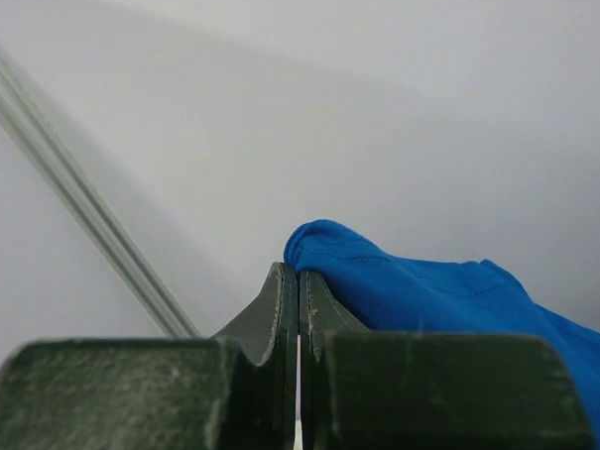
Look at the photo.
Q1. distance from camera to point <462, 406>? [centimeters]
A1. 3.1

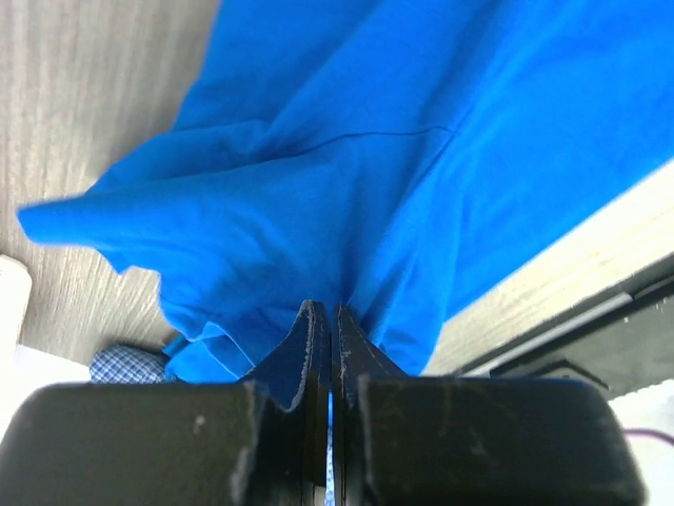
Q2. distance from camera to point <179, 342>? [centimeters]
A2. 36.9

